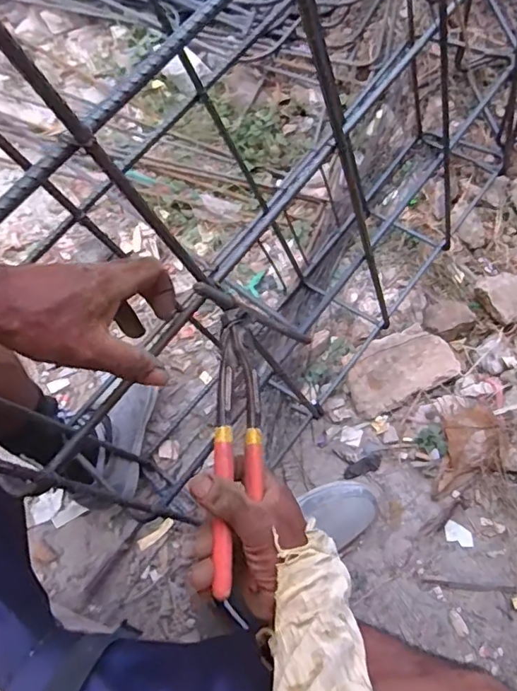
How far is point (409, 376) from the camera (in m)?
0.850
